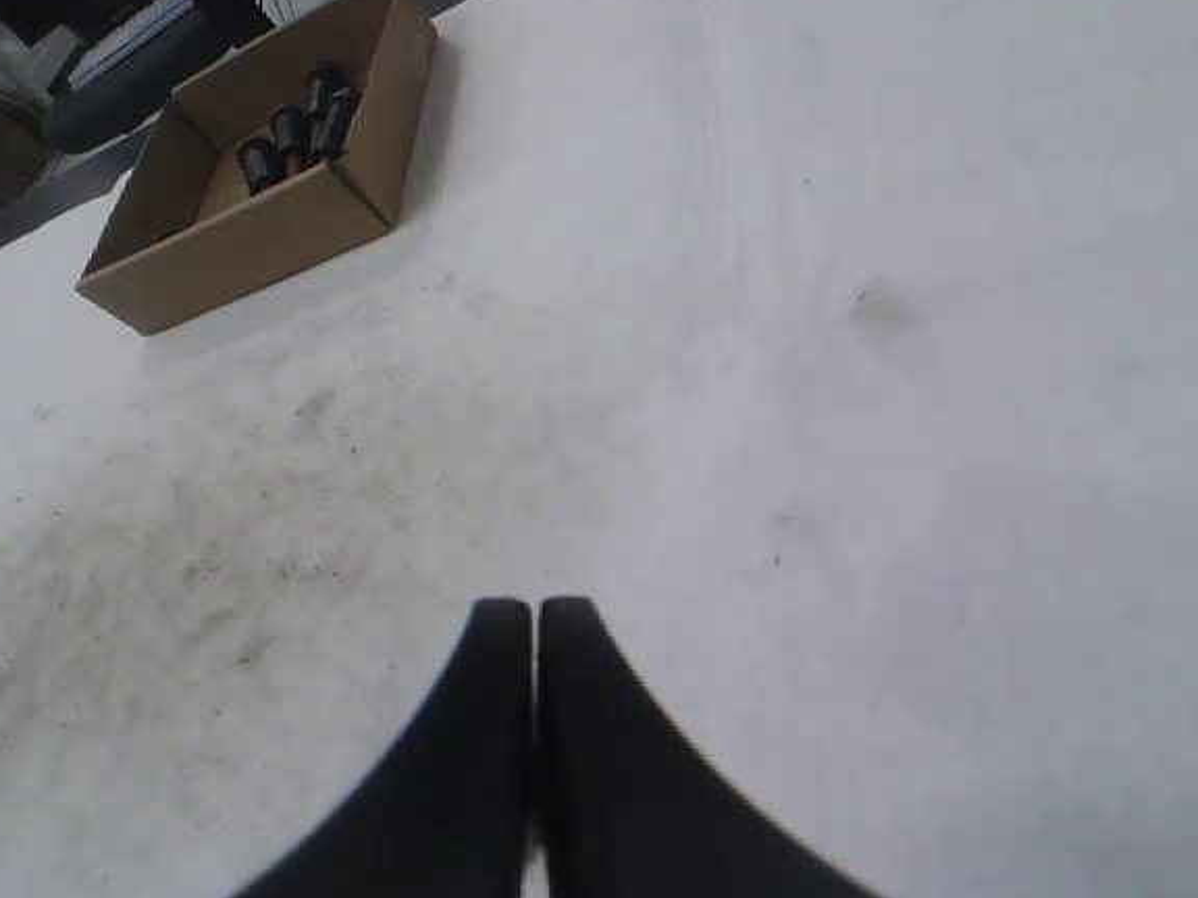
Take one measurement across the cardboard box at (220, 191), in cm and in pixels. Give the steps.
True span ≈ 18.3 cm
Edges: (88, 265), (426, 78)
Span in the image = √((426 − 88)² + (265 − 78)²) = 386 px
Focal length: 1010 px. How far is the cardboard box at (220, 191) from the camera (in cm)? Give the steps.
Depth = focal length × true span / span in the image = 1010 × 18.3 / 386 = 47.9 cm
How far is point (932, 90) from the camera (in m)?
0.31
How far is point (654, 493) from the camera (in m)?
0.27
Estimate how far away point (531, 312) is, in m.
0.35
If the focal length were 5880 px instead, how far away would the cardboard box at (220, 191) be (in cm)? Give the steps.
Depth = focal length × true span / span in the image = 5880 × 18.3 / 386 = 278.8 cm
